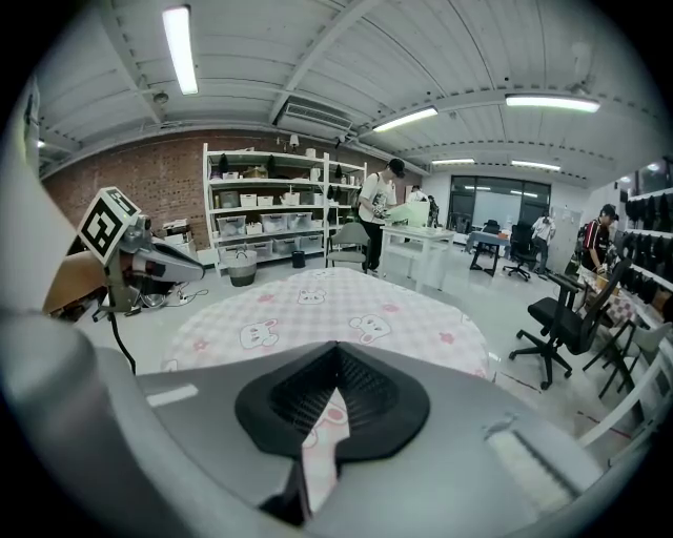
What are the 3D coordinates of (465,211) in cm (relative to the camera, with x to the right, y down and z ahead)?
(378.8, -161.4, 384.5)

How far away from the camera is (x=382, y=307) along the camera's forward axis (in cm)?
39.2

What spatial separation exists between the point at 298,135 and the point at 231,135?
1.162 m

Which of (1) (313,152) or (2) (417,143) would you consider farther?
(2) (417,143)

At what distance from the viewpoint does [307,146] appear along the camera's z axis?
258.6cm

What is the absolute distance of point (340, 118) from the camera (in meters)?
2.103

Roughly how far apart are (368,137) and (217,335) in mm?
4164

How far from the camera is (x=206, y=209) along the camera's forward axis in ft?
5.633

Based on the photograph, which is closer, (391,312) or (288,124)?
(391,312)

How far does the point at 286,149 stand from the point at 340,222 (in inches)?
64.51

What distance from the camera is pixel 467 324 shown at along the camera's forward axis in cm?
30.8

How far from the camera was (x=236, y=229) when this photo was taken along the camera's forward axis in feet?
6.502

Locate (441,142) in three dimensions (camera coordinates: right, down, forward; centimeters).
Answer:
(235.2, -281.8, 268.7)

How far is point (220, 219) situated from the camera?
180.2 centimetres

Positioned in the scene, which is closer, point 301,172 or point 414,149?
point 301,172

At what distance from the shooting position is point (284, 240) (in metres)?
2.471

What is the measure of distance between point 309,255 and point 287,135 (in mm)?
2335
